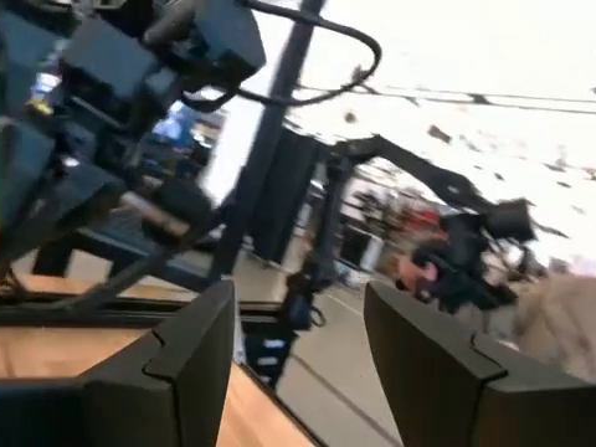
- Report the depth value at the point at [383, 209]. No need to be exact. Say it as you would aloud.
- two hundred twenty inches
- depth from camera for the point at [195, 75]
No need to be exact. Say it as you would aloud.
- eleven inches
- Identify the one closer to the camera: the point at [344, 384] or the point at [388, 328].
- the point at [388, 328]
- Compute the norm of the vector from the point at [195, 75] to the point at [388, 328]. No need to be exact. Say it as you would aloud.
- nine inches
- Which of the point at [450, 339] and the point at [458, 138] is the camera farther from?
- the point at [458, 138]
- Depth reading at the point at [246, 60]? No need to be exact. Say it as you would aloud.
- eleven inches
